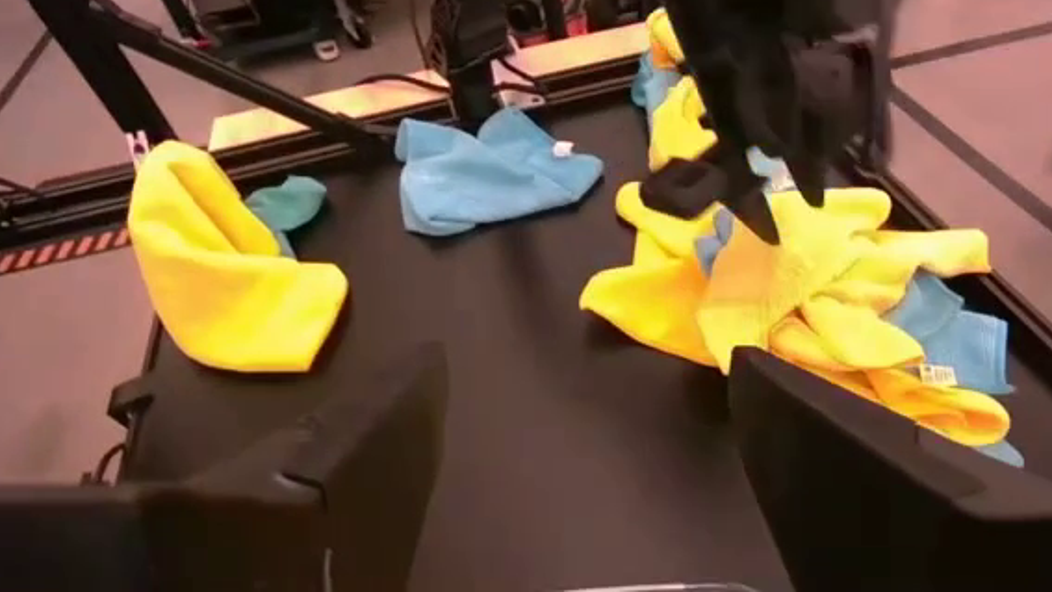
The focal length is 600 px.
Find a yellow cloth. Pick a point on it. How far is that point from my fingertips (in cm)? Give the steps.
Where the fingertips would meet: pixel (593, 363), depth ≈ 10.9 cm
Yellow cloth: pixel (247, 303), depth ≈ 53.0 cm
Forward = object depth - fingertip depth = 53.0 - 10.9 = 42.1 cm
Right of the fingertips ≈ -26.5 cm
Down from the fingertips ≈ 1.9 cm
Total distance = √(forward² + right² + down²) = √(42.1² + (-26.5)² + 1.9²) = 49.8 cm
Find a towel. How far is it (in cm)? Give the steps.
Position in the image: (490, 177)
Edges: (402, 180), (595, 158)
Size in pixels = √((595 - 402)² + (180 - 158)²) = 194 px
True size ≈ 21.5 cm
Distance = focal length · true size / size in pixels = 600 · 21.5 / 194 = 66.5 cm
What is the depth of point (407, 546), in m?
0.084
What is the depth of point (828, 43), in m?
0.307
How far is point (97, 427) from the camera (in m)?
1.463
